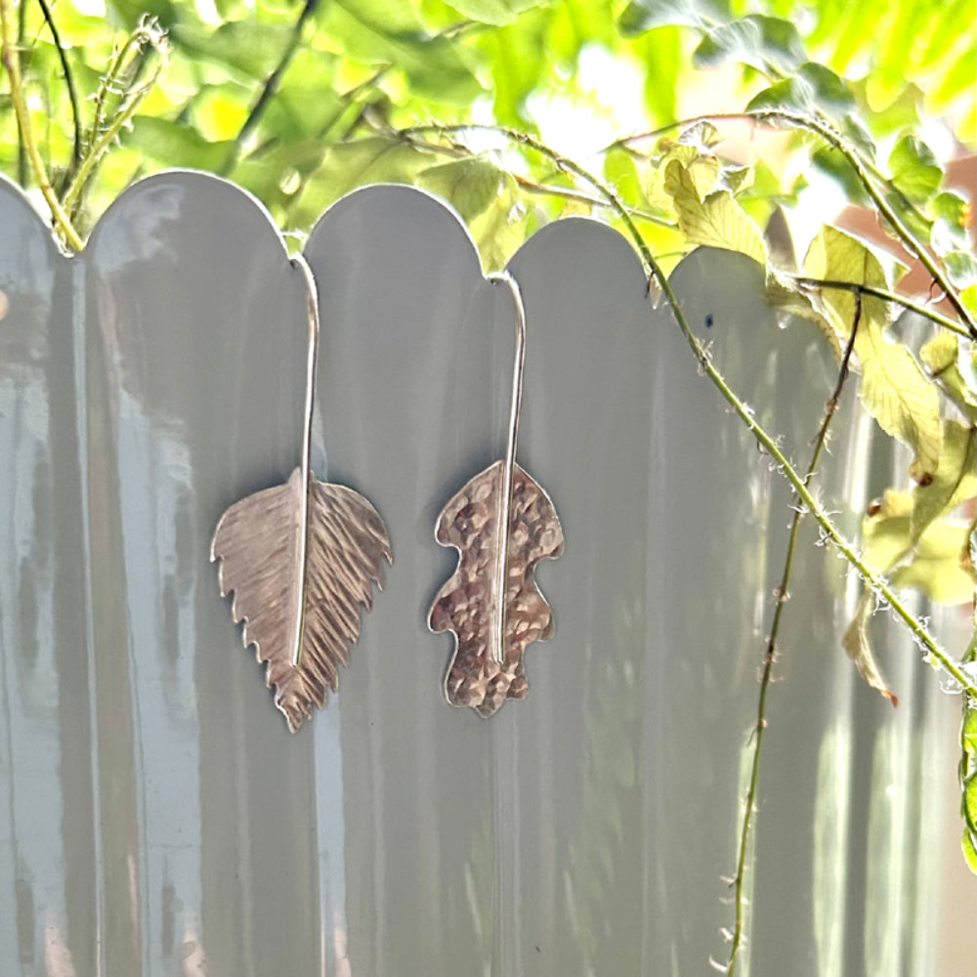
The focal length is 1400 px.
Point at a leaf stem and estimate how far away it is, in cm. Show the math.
Pixel: (306, 442)
Edge pixels: (297, 667), (303, 257)
Span in the image = √((303 − 297)² + (667 − 257)²) = 410 px
Actual span ≈ 4.0 cm
Distance = focal length × actual span / span in the image = 1400 × 4.0 / 410 = 13.7 cm
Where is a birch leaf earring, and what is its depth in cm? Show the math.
Pixel: (300, 570)
Edge pixels: (296, 730), (308, 265)
Span in the image = √((308 − 296)² + (730 − 265)²) = 465 px
Actual span ≈ 4.7 cm
Distance = focal length × actual span / span in the image = 1400 × 4.7 / 465 = 14.2 cm
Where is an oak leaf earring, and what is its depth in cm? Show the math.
Pixel: (494, 565)
Edge pixels: (483, 713), (514, 279)
Span in the image = √((514 − 483)² + (713 − 279)²) = 435 px
Actual span ≈ 4.5 cm
Distance = focal length × actual span / span in the image = 1400 × 4.5 / 435 = 14.5 cm
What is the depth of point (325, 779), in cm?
14.4
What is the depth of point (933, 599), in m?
0.17
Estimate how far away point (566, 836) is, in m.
0.15
